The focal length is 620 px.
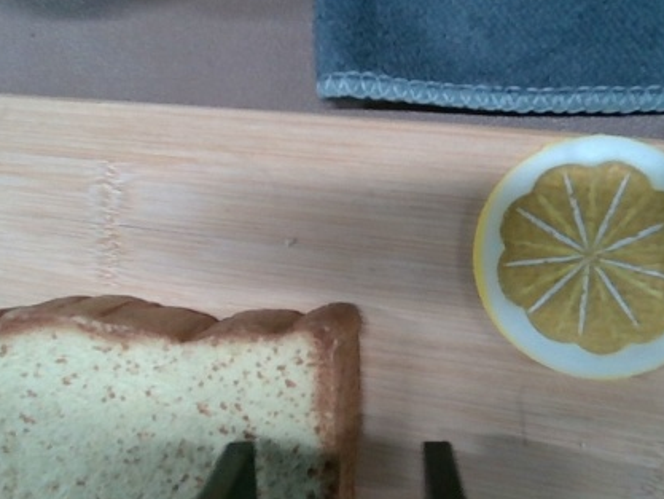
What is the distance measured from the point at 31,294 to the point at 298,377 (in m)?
0.10

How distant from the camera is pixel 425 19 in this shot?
0.520 feet

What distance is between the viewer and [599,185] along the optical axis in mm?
140

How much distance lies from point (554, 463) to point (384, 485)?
48 millimetres

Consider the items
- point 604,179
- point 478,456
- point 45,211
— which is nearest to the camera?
point 604,179

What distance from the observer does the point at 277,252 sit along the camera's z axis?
0.17 metres

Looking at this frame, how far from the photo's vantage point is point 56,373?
0.594 ft

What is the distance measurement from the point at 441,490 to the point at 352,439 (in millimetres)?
43

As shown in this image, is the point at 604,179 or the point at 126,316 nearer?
the point at 604,179

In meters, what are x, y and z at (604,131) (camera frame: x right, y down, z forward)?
(0.070, -0.030, 0.153)

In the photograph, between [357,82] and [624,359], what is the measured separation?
0.10 m

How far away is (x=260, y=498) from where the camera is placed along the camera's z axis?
0.17 m

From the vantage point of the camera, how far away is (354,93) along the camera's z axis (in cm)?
15.9

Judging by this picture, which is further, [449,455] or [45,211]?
[45,211]

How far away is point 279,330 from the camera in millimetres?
160

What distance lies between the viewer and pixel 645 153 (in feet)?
0.45

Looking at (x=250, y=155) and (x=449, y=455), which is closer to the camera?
(x=449, y=455)

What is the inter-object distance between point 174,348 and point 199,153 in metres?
0.05

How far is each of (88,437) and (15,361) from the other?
0.102ft

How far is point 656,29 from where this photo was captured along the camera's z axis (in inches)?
5.56

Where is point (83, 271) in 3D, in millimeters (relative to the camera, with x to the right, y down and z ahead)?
(-76, 7, 194)

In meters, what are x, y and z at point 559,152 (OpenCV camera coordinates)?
(0.054, -0.023, 0.142)

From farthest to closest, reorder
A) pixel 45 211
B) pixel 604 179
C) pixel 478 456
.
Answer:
1. pixel 45 211
2. pixel 478 456
3. pixel 604 179
